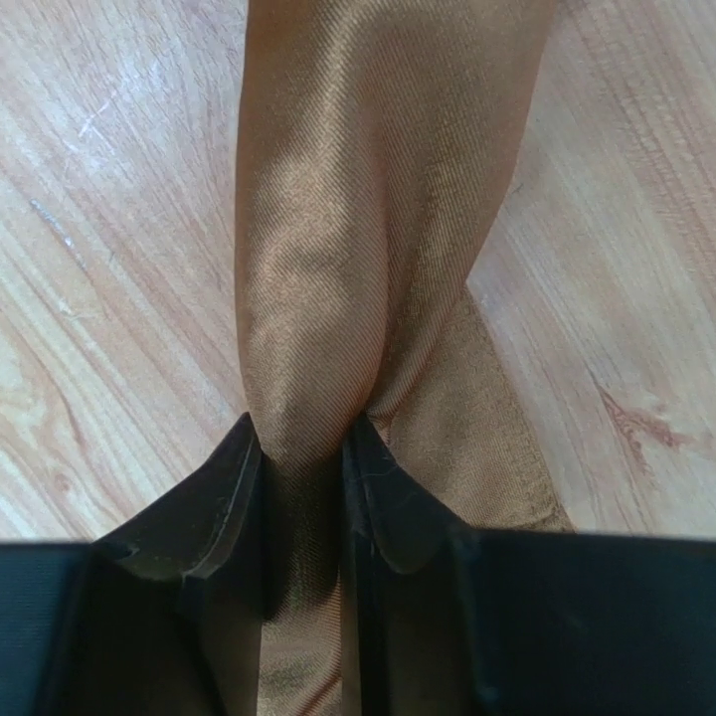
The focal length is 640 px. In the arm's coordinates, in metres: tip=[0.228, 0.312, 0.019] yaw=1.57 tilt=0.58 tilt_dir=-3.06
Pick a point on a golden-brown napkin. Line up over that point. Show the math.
Golden-brown napkin: pixel (375, 224)
Where the gripper would land: (297, 429)
Gap right in the picture ~ 0.016 m
Gap up in the picture ~ 0.050 m
Picture right, in the arm's axes = (cos(yaw), sin(yaw)) = (cos(1.57), sin(1.57)) = (0.001, 1.000)
Picture up, in the arm's axes = (-sin(yaw), cos(yaw)) = (-1.000, 0.001)
Move = gap right * picture right + gap up * picture up = 0.016 * (0.001, 1.000) + 0.050 * (-1.000, 0.001) = (-0.050, 0.016) m
New position = tip + move = (0.228, 0.312) + (-0.050, 0.016) = (0.178, 0.328) m
Distance to move = sqrt((-0.050)**2 + 0.016**2) = 0.052 m
Lined up already (within 0.02 m)? 0.052 >= 0.02, so no
